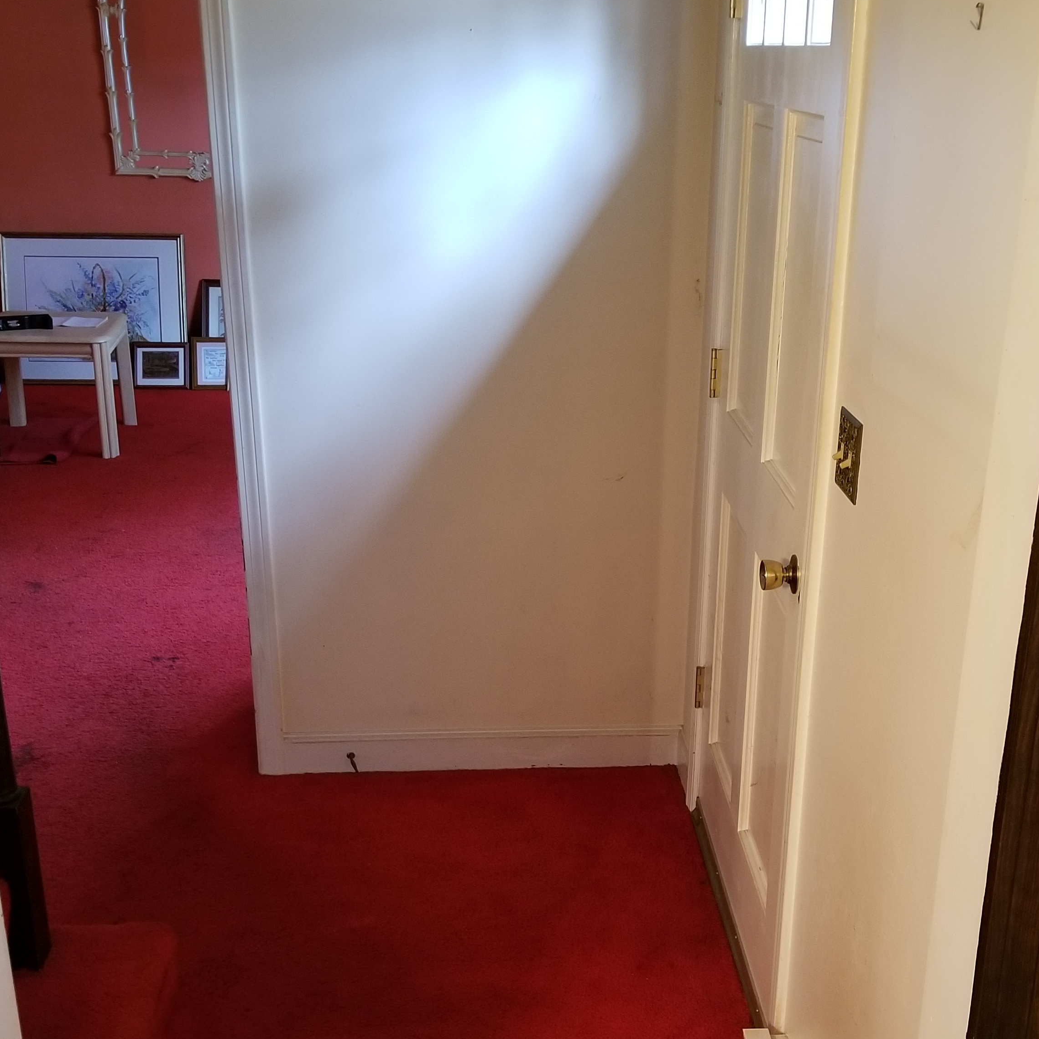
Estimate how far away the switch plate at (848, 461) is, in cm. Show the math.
Opposite edges: (843, 406), (855, 504)
Real size ≈ 13.7 cm
Apparent size = √((855 − 843)² + (504 − 406)²) = 99 px
Focal length ≈ 1380 px
Depth = focal length × real size / apparent size = 1380 × 13.7 / 99 = 191.0 cm
